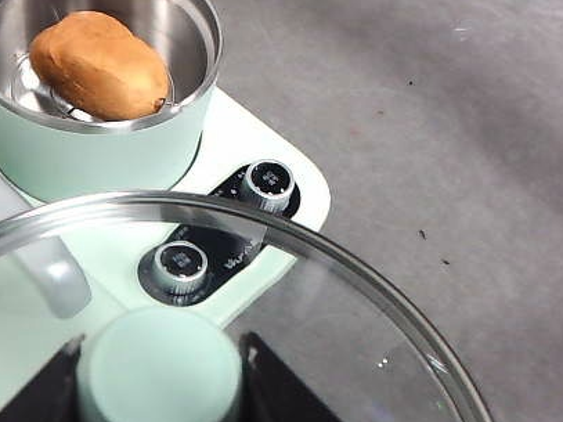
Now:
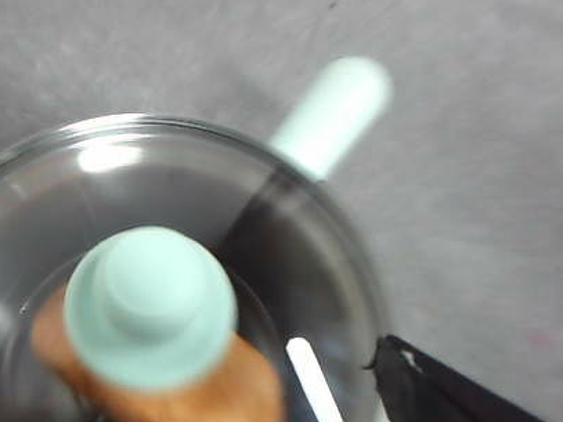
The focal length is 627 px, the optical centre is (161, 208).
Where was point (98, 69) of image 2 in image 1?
out of view
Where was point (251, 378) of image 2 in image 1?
[152, 62]
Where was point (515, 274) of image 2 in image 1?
[338, 98]
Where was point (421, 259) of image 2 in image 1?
[277, 91]
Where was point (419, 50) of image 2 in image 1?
out of view
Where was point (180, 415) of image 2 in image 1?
[114, 69]
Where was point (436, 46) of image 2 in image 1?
out of view
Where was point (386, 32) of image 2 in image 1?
out of view
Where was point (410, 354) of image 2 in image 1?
on the gripper
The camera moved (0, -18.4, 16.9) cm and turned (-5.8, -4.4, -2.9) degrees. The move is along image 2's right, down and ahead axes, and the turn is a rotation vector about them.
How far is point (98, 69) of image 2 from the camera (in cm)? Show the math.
In image 1: out of view, so can't triangulate
Estimated depth ~ 42.6 cm
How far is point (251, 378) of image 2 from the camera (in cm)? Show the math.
In image 1: (152, 62)
Lens distortion: small
Without the rotation = (152, 62) rotated by (5.8, 4.4, 2.9) degrees = (210, -6)
Disparity in y = -6 - 378 = -384 px
Pixels from centre = -6 - 208 = -214 px
Depth = (focal length * move down - pixels from centre * move ahead) / disparity = (627 * (-18.4) - (-214) * 16.9) / (-384) = (-11536.8 - (-3616.6)) / (-384) = -7920.2 / (-384) = 20.6 cm
